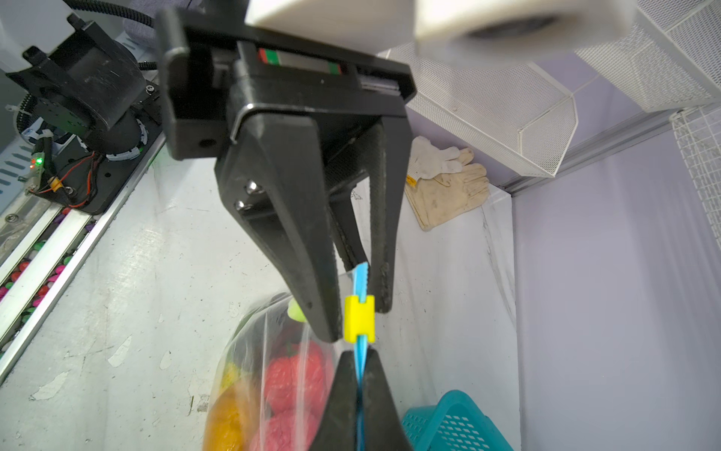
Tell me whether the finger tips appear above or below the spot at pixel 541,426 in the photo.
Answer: Above.
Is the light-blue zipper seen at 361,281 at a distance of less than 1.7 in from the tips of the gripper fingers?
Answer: yes
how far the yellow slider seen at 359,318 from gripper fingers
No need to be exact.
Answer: Approximately 2 cm.
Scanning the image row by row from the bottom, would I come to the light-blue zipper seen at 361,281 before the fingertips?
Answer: No.
